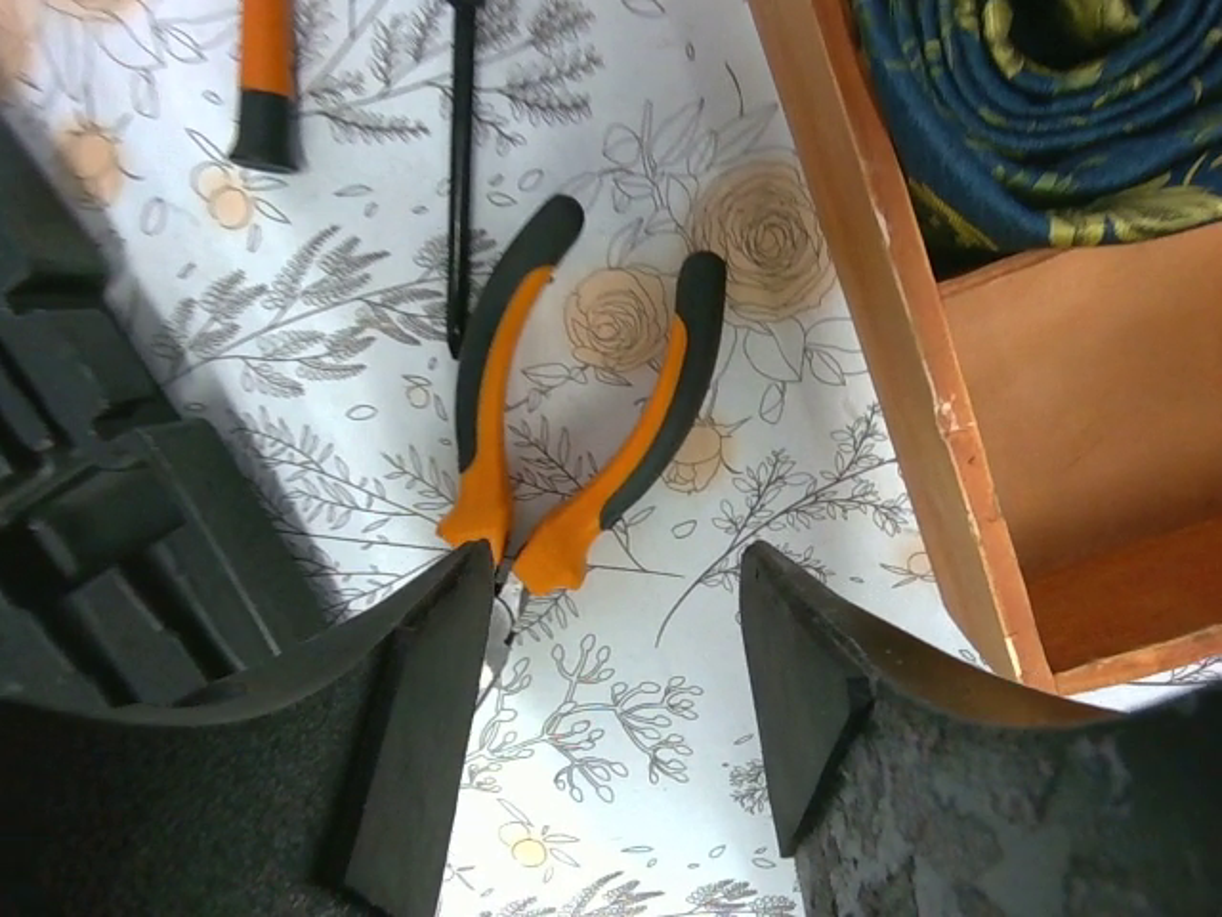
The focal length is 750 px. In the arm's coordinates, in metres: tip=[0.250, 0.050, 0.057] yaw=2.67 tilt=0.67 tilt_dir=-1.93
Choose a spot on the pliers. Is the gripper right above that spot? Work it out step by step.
Pliers: pixel (548, 564)
Where the gripper would land: (629, 513)
Gap right in the image ~ -0.020 m
Gap up in the image ~ -0.013 m
Image right, in the arm's axes = (cos(yaw), sin(yaw)) = (cos(2.67), sin(2.67)) = (-0.891, 0.454)
Image up, in the arm's axes = (-sin(yaw), cos(yaw)) = (-0.454, -0.891)
Move = gap right * image right + gap up * image up = -0.020 * (-0.891, 0.454) + (-0.013) * (-0.454, -0.891) = (0.024, 0.003) m
New position = tip + move = (0.250, 0.050) + (0.024, 0.003) = (0.274, 0.053) m
Distance to move = sqrt(0.024**2 + 0.003**2) = 0.024 m
Lined up (within 0.02 m)? 0.024 >= 0.02, so no
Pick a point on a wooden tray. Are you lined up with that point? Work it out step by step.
Wooden tray: pixel (1051, 381)
Where the gripper would land: (629, 513)
Gap right in the image ~ 0.102 m
Gap up in the image ~ 0.032 m
Image right, in the arm's axes = (cos(yaw), sin(yaw)) = (cos(2.67), sin(2.67)) = (-0.891, 0.454)
Image up, in the arm's axes = (-sin(yaw), cos(yaw)) = (-0.454, -0.891)
Move = gap right * image right + gap up * image up = 0.102 * (-0.891, 0.454) + 0.032 * (-0.454, -0.891) = (-0.105, 0.018) m
New position = tip + move = (0.250, 0.050) + (-0.105, 0.018) = (0.145, 0.068) m
Distance to move = sqrt((-0.105)**2 + 0.018**2) = 0.107 m
Lined up (within 0.02 m)? 0.107 >= 0.02, so no
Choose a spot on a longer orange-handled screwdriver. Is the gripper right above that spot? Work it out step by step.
Longer orange-handled screwdriver: pixel (264, 148)
Where the gripper would land: (629, 513)
Gap right in the image ~ -0.086 m
Gap up in the image ~ 0.087 m
Image right, in the arm's axes = (cos(yaw), sin(yaw)) = (cos(2.67), sin(2.67)) = (-0.891, 0.454)
Image up, in the arm's axes = (-sin(yaw), cos(yaw)) = (-0.454, -0.891)
Move = gap right * image right + gap up * image up = -0.086 * (-0.891, 0.454) + 0.087 * (-0.454, -0.891) = (0.037, -0.117) m
New position = tip + move = (0.250, 0.050) + (0.037, -0.117) = (0.287, -0.067) m
Distance to move = sqrt(0.037**2 + (-0.117)**2) = 0.123 m
Lined up (within 0.02 m)? 0.123 >= 0.02, so no
